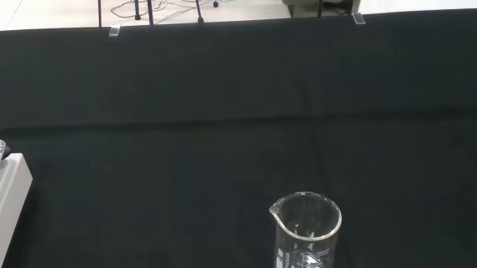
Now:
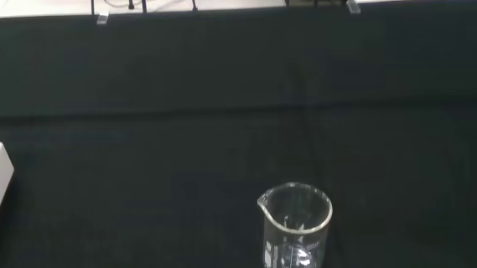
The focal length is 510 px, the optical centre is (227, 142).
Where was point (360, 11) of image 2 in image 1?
[365, 22]
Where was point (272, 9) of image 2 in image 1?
[278, 21]
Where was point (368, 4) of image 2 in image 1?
[373, 16]
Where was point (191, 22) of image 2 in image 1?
[201, 34]
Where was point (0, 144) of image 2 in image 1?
[20, 155]
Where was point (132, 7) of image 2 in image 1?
[138, 18]
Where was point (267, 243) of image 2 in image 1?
[279, 250]
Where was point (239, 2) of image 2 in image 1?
[244, 12]
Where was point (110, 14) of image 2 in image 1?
[121, 27]
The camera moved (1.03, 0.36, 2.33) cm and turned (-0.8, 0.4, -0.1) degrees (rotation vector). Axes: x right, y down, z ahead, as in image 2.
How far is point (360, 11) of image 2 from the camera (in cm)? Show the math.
Match in image 1: (365, 22)
Lens distortion: small
Corrected for the turn = (365, 22) rotated by (0.8, -0.4, 0.1) degrees = (362, 15)
Parallax in y = 15 - 11 = 4 px, too small to triangulate
Depth by eye ~ 102.0 cm
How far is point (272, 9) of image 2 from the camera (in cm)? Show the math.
Match in image 1: (278, 21)
Lens distortion: small
Corrected for the turn = (278, 21) rotated by (0.8, -0.4, 0.1) degrees = (275, 14)
Parallax in y = 14 - 9 = 5 px, too small to triangulate
Depth by eye ~ 102.9 cm
